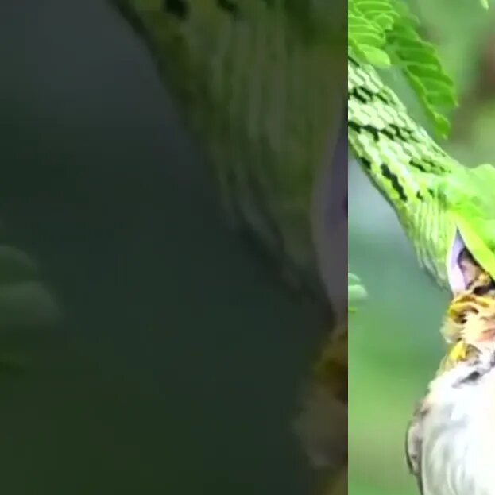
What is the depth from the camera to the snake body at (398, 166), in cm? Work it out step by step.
Edges: (349, 58), (445, 284)
True span parallel to the image plane ≈ 6.7 cm
Span in pixels = √((445 - 349)² + (284 - 58)²) = 246 px
Focal length ≈ 10260 px
Depth = focal length · true span / span in pixels = 10260 · 6.7 / 246 = 279.4 cm
